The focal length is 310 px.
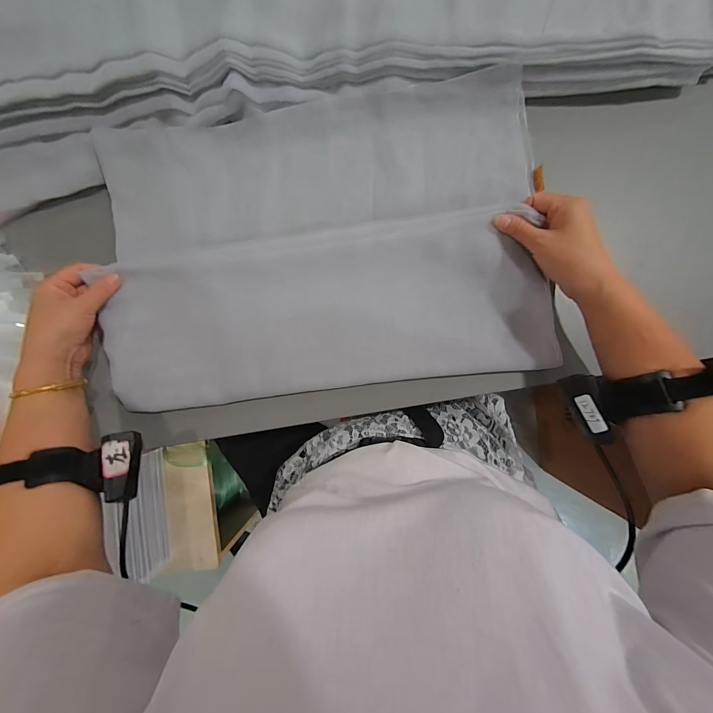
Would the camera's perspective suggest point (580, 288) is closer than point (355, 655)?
No

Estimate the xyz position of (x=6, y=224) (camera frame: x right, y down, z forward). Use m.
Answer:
(-0.481, -0.181, 0.427)

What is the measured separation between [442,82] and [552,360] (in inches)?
14.10

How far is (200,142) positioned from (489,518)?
1.720 ft

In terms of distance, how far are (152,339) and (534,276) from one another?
0.47m

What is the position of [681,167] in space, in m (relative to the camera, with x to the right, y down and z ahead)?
(0.463, -0.270, 0.443)

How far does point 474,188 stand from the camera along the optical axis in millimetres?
388

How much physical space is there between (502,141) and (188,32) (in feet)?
1.30

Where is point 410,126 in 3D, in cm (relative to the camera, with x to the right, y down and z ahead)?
(6.8, -29.1, 39.1)

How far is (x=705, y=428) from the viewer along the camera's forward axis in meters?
0.25

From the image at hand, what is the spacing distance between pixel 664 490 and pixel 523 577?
238mm

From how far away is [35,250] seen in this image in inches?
16.40

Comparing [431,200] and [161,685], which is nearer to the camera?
[161,685]

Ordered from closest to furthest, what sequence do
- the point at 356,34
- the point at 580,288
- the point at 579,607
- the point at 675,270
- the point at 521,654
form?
the point at 521,654, the point at 579,607, the point at 580,288, the point at 356,34, the point at 675,270

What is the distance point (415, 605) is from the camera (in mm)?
167

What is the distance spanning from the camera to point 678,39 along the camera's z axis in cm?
32.9

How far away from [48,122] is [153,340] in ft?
0.98

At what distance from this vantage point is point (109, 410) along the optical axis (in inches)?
16.68

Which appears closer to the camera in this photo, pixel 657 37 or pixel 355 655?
pixel 355 655

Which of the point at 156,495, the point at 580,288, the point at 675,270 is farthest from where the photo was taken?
the point at 156,495

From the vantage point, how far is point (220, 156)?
409mm

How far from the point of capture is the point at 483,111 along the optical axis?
382 mm

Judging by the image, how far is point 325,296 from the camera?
0.39 metres
